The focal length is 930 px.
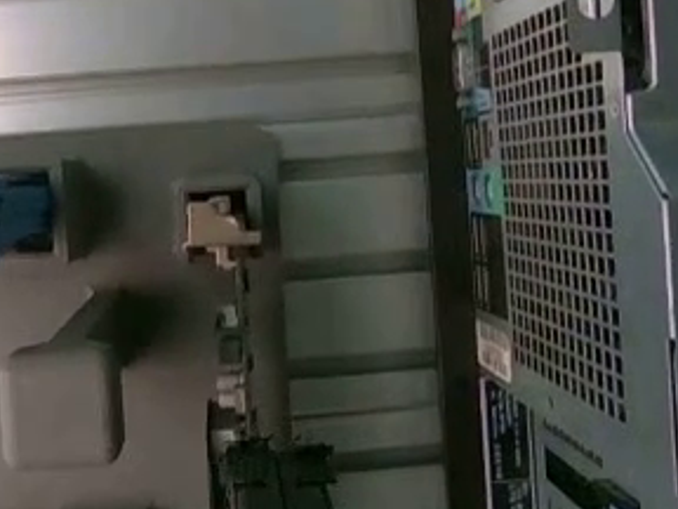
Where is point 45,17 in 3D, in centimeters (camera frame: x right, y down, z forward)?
(-11.6, -9.4, 35.2)

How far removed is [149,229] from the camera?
36.0cm

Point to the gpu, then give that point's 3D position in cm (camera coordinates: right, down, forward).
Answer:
[229,338], at (-3.6, 2.7, 30.1)

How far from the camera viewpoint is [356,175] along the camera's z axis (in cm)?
37.4

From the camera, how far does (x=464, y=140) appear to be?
35.9 centimetres

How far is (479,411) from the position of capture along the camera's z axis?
0.372 meters

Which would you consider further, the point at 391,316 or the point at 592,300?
the point at 391,316

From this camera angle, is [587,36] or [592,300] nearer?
[587,36]

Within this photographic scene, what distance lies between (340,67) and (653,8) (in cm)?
16.2

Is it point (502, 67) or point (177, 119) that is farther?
point (177, 119)

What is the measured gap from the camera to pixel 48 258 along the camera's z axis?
320 mm

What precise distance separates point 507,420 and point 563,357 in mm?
95

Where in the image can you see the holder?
(135, 338)

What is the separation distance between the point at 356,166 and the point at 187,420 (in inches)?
4.79

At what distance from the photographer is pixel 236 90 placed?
1.196 ft

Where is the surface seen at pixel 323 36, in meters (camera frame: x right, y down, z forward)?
(-0.006, -0.087, 0.367)

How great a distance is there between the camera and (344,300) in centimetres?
37.8

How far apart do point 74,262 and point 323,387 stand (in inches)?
4.40

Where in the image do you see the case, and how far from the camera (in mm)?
(570, 199), 269 mm

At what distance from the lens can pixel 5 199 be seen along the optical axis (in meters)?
0.247
